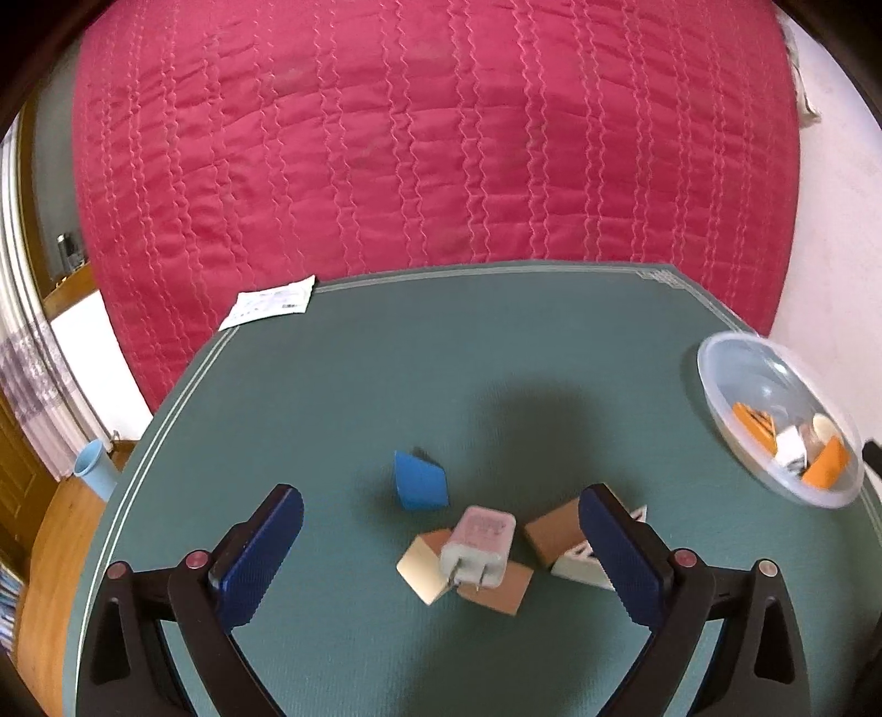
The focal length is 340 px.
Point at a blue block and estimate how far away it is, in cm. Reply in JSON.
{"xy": [418, 486], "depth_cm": 19.2}
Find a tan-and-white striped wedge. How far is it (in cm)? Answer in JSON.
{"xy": [581, 565], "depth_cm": 13.9}
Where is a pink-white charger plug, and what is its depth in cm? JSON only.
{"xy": [479, 542], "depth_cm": 14.1}
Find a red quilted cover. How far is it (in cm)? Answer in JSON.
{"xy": [441, 138], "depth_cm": 39.8}
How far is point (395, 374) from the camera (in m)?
0.306
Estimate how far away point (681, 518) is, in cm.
16.8
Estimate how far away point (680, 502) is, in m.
0.177
